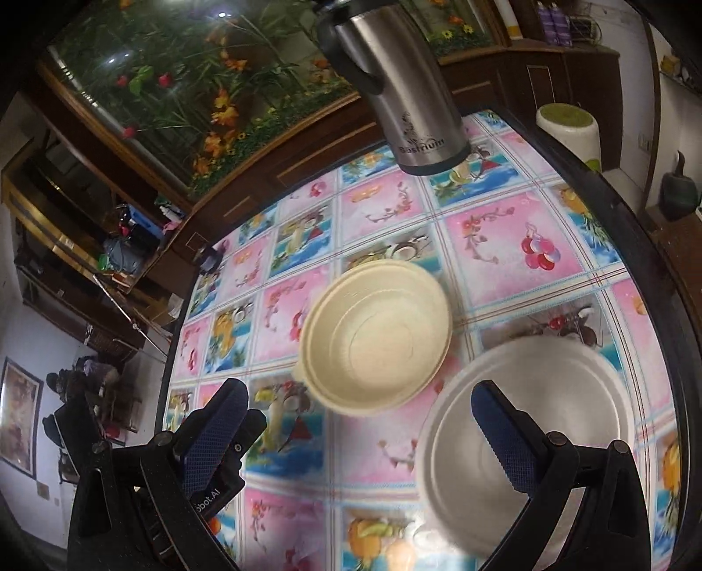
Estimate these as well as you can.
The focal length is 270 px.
**Check whether the camera can see a cream bowl.**
Yes

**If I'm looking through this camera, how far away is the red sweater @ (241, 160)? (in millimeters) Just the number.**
Red sweater not found

**depth from camera for the white bowl @ (460, 468)
(in millimeters) Just the number.**
160

